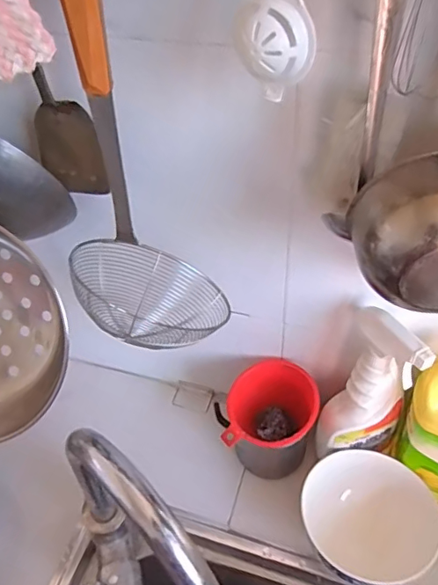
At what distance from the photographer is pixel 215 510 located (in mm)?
669

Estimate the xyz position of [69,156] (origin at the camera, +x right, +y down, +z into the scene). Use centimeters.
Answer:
(-13.4, -12.3, 45.3)

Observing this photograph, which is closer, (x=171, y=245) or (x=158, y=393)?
(x=171, y=245)

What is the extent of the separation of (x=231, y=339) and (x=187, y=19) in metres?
0.44

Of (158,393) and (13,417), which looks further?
(158,393)

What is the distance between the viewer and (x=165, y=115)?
0.43 meters

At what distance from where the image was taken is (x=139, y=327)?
49.0 cm

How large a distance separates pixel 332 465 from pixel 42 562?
383 mm

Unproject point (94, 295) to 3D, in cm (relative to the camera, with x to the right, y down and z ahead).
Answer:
(-11.9, 0.2, 48.6)

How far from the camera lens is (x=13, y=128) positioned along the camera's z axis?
49.8 cm

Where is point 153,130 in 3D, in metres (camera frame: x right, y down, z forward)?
(-0.058, -0.143, 0.444)

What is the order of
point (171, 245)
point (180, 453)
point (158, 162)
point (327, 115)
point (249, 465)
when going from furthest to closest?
1. point (180, 453)
2. point (249, 465)
3. point (171, 245)
4. point (158, 162)
5. point (327, 115)

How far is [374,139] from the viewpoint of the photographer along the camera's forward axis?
0.31 metres

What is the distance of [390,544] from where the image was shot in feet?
1.81

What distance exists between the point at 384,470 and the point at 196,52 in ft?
1.54

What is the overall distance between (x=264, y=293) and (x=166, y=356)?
9.22 inches

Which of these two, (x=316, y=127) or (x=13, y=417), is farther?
(x=13, y=417)

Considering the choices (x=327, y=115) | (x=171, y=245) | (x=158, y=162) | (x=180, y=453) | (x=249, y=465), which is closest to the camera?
(x=327, y=115)

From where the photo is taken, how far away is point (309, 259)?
19.69 inches

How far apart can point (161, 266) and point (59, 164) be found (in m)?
0.13

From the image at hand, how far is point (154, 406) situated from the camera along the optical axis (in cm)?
72.7

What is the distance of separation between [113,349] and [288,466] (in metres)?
0.28

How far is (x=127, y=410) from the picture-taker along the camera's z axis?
28.47 inches
